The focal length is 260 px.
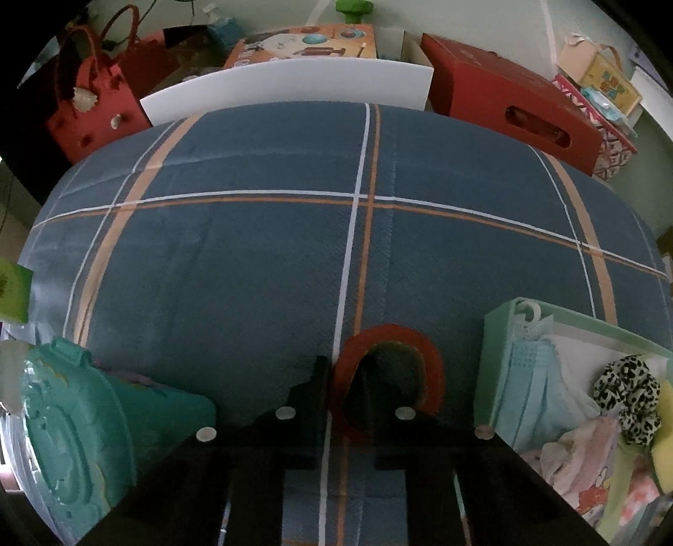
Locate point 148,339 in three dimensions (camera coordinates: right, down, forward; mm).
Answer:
(-121, 27, 128)

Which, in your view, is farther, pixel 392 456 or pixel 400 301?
pixel 400 301

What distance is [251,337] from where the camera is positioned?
13.1 cm

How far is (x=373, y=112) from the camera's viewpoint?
20.9cm

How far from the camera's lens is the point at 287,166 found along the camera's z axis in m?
0.175

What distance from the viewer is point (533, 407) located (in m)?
0.088

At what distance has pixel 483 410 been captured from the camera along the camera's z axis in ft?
0.326

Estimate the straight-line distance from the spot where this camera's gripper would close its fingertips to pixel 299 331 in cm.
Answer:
2.9

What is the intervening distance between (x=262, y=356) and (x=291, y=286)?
41 millimetres

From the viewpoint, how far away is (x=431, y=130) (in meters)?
0.200

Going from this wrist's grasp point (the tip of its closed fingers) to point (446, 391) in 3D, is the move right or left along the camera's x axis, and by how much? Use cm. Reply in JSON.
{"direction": "right", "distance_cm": 5.3}

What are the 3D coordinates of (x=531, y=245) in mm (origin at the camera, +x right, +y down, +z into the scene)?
(143, -38, 153)

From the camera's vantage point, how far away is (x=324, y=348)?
12.9 cm

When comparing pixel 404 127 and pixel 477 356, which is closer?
pixel 477 356

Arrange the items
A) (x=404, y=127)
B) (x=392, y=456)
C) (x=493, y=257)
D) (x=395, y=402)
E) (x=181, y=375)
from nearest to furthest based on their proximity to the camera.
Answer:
1. (x=392, y=456)
2. (x=395, y=402)
3. (x=181, y=375)
4. (x=493, y=257)
5. (x=404, y=127)

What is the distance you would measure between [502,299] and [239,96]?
360 mm

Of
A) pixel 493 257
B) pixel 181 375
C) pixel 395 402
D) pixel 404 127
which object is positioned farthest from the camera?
pixel 404 127

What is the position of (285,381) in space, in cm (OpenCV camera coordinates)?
(-2.8, 4.3, 12.3)

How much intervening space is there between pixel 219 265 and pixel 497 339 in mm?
159

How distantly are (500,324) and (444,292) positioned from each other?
0.040m

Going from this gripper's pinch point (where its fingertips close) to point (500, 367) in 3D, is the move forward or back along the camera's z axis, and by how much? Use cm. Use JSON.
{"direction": "back", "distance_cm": 3.3}

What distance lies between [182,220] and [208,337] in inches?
3.68

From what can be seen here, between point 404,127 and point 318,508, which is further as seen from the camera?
point 404,127

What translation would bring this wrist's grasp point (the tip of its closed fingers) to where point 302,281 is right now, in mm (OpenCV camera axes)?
(-22, -45, 13)

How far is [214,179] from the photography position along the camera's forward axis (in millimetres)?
172

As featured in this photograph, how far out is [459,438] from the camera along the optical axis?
2.60 inches

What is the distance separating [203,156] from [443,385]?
252 millimetres
